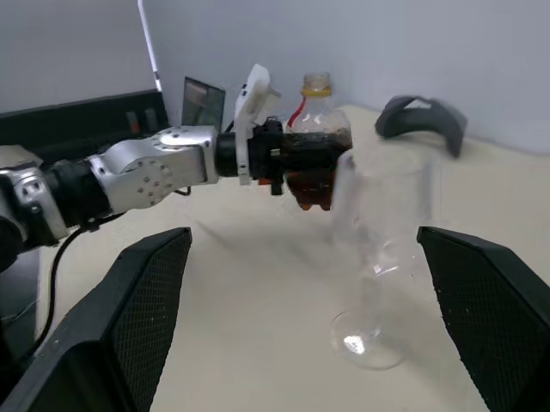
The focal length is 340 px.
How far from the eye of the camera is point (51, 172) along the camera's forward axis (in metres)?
0.297

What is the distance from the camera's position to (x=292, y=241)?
0.452 m

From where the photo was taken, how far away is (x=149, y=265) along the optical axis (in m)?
0.072

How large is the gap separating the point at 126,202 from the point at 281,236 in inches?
8.32

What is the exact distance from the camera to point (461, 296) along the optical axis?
8.2 cm

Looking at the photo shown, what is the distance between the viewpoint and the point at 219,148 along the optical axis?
35.2cm

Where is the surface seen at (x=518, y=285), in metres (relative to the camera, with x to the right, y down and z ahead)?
(0.047, 0.015, 0.064)

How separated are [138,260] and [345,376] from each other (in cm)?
27.1

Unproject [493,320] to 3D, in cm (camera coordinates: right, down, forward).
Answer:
(4.6, 2.3, 7.0)

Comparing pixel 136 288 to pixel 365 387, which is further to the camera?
pixel 365 387

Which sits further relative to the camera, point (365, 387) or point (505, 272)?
point (365, 387)

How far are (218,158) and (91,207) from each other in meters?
0.129

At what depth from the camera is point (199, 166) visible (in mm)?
353

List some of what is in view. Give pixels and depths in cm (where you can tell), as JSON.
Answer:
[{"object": "bottle", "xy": [320, 118]}, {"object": "drink", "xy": [314, 172], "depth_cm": 34.6}]

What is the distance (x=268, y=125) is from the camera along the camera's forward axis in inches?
13.95

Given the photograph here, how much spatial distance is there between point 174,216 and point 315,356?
310 millimetres

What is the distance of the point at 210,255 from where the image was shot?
44.2cm

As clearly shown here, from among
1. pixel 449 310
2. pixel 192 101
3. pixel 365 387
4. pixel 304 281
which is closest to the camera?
pixel 449 310
